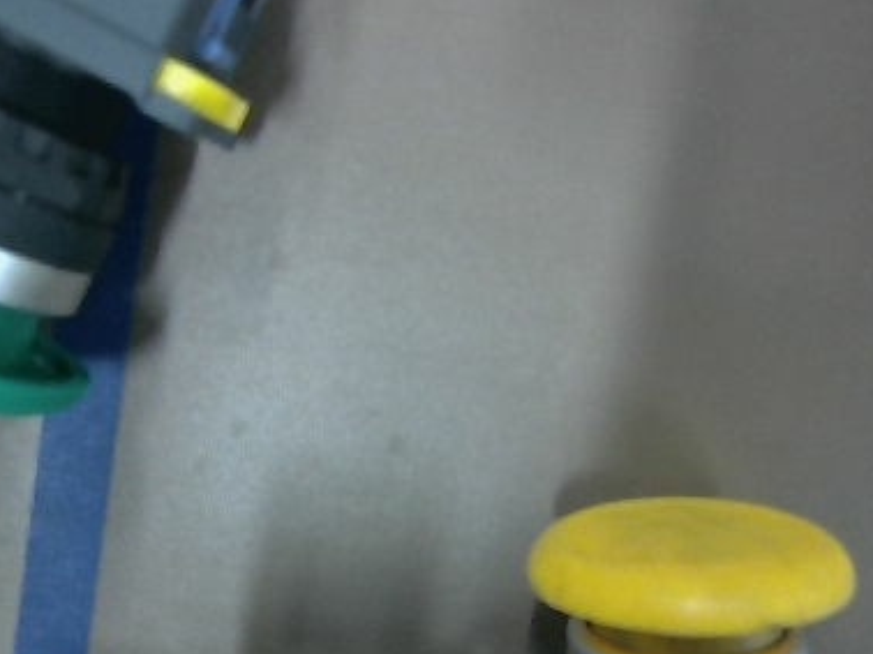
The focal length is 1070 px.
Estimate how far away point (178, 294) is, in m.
0.14
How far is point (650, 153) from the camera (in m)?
0.14
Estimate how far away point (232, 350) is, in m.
0.14
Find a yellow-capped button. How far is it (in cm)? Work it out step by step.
Pixel: (647, 565)
Opposite edges: (530, 567), (853, 567)
Size in the image = 853 - 530 = 323 px
True size ~ 3.7 cm
Distance from the camera = focal length * true size / size in the image = 1070 * 3.7 / 323 = 12.3 cm
